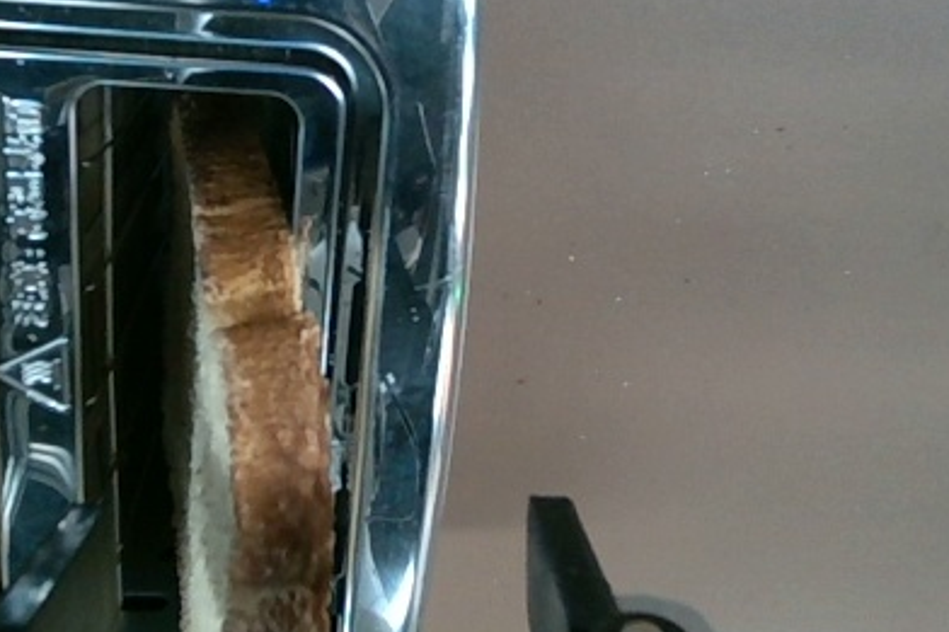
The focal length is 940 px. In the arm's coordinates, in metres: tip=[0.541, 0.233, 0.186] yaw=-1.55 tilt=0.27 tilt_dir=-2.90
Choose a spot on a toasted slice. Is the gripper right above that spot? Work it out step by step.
Toasted slice: at (252, 441)
Going straight down, the gripper lands at: (324, 539)
Error right in the picture ≈ -0.009 m
Error up in the picture ≈ 0.035 m
Picture right, in the arm's axes = (cos(yaw), sin(yaw)) = (cos(-1.55), sin(-1.55)) = (0.021, -1.000)
Picture up, in the arm's axes = (-sin(yaw), cos(yaw)) = (1.000, 0.021)
Move = error right × picture right + error up × picture up = -0.009 × (0.021, -1.000) + 0.035 × (1.000, 0.021) = (0.035, 0.010) m
New position = tip + move = (0.541, 0.233) + (0.035, 0.010) = (0.576, 0.243) m
Distance to move = √(0.035² + 0.010²) = 0.036 m
Lined up (within 0.02 m)? 0.036 ≥ 0.02, so no
